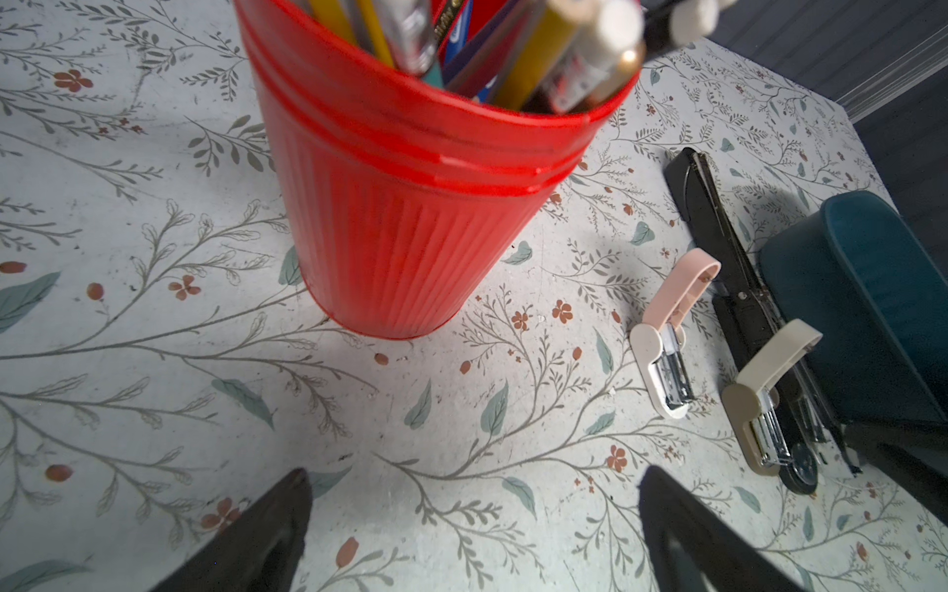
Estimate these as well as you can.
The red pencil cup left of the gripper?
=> yes
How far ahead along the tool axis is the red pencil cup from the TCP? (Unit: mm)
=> 12mm
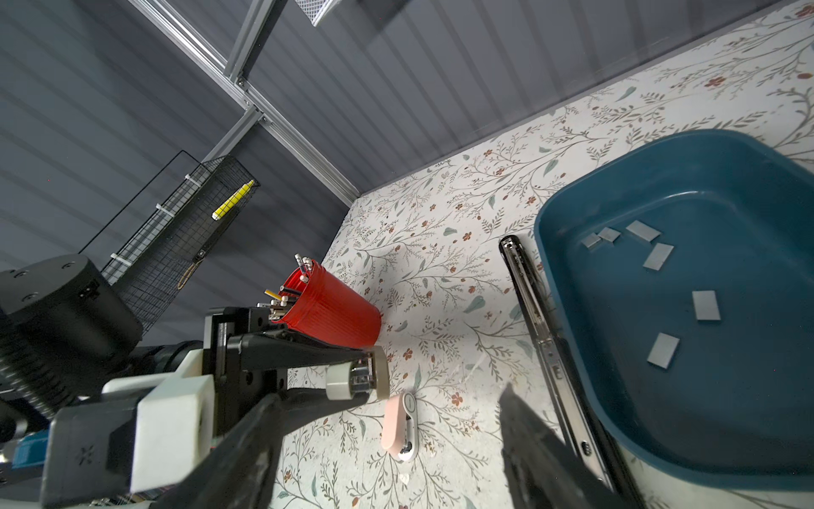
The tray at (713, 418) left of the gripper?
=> no
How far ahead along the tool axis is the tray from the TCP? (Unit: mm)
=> 62mm
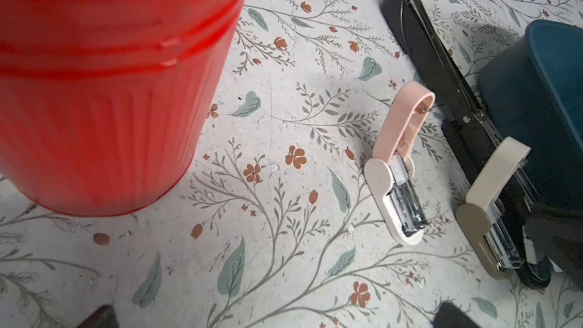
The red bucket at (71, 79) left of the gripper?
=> yes
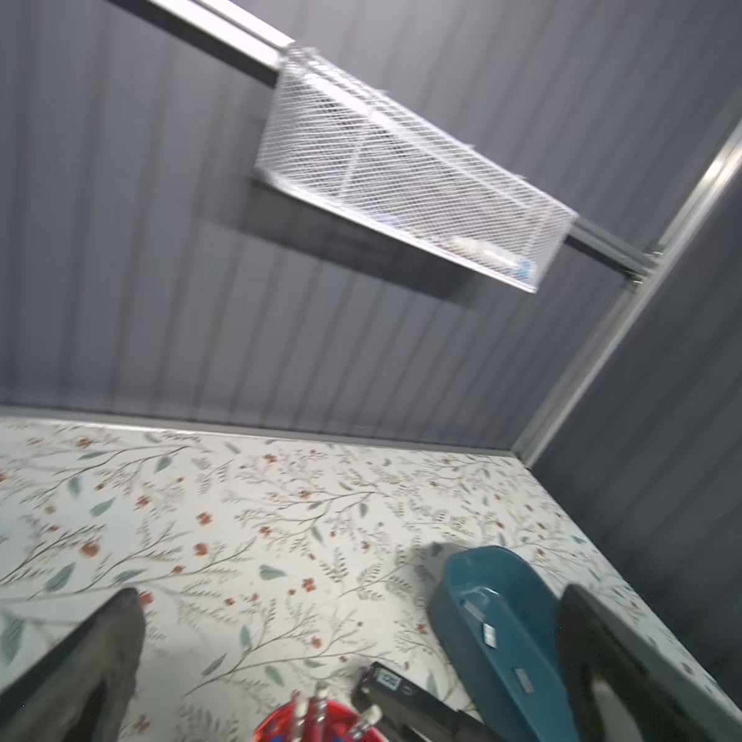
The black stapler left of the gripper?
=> no
